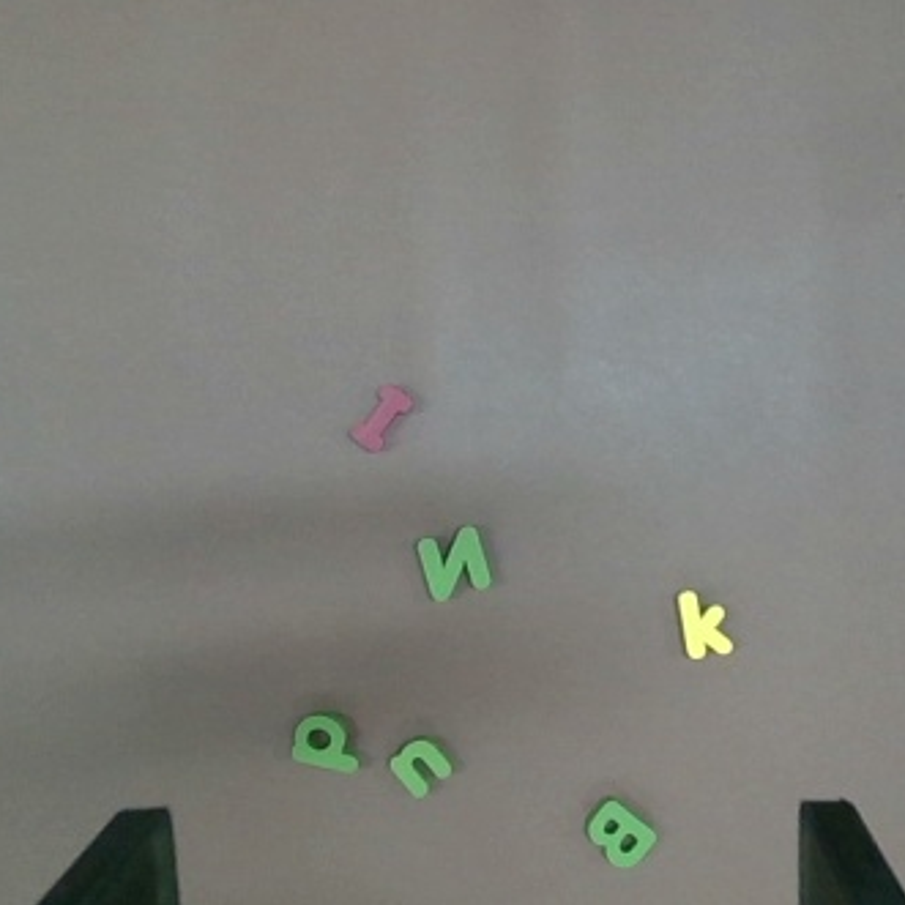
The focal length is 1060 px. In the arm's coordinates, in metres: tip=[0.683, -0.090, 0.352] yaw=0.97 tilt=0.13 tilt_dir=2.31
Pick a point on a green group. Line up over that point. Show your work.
Green group: pixel (460, 567)
Going straight down, the gripper lands at: (511, 566)
Offset right in the image ~ -0.024 m
Offset up in the image ~ 0.000 m
Image right, in the arm's axes = (cos(yaw), sin(yaw)) = (cos(0.97), sin(0.97)) = (0.565, 0.825)
Image up, in the arm's axes = (-sin(yaw), cos(yaw)) = (-0.825, 0.565)
Move = offset right * image right + offset up * image up = -0.024 * (0.565, 0.825) + 0.000 * (-0.825, 0.565) = (-0.014, -0.020) m
Target = tip + move = (0.683, -0.090) + (-0.014, -0.020) = (0.669, -0.110) m
Length of the move = sqrt((-0.014)**2 + (-0.020)**2) = 0.024 m
Already lined up (within 0.02 m)? 0.024 >= 0.02, so no
